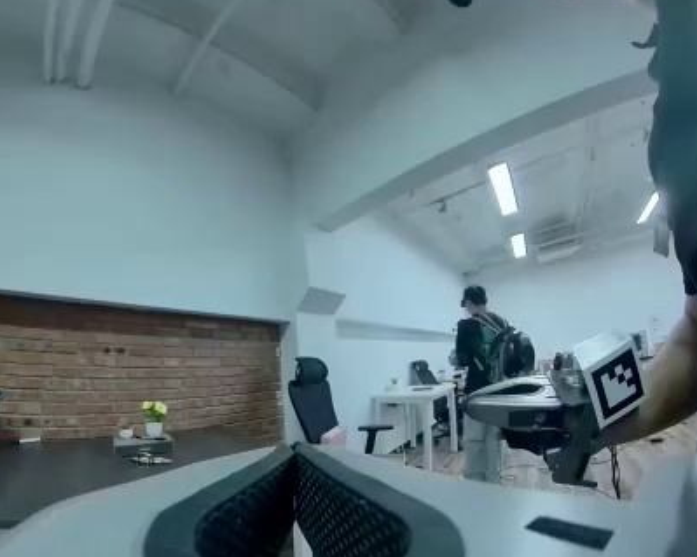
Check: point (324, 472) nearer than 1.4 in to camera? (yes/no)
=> No.
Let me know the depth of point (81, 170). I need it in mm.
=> 892 mm.
